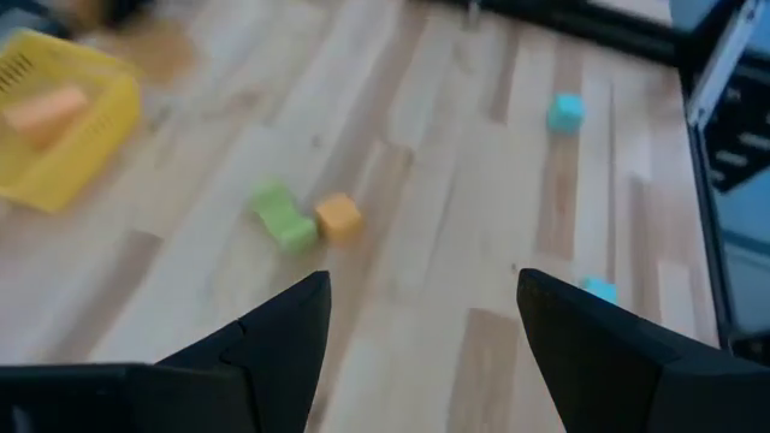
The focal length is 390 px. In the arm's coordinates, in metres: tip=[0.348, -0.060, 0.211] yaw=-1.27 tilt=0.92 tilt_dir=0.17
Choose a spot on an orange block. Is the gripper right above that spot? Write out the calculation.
Orange block: at (45, 108)
Where the gripper would land: (356, 397)
Offset right in the image ≈ -0.289 m
Offset up in the image ≈ 0.223 m
Image right, in the arm's axes = (cos(yaw), sin(yaw)) = (cos(-1.27), sin(-1.27)) = (0.296, -0.955)
Image up, in the arm's axes = (-sin(yaw), cos(yaw)) = (0.955, 0.296)
Move = offset right × image right + offset up × image up = -0.289 × (0.296, -0.955) + 0.223 × (0.955, 0.296) = (0.127, 0.342) m
Goal = tip + move = (0.348, -0.060) + (0.127, 0.342) = (0.475, 0.282) m
Distance to move = √(0.127² + 0.342²) = 0.365 m
Lined up (within 0.02 m)? 0.365 ≥ 0.02, so no
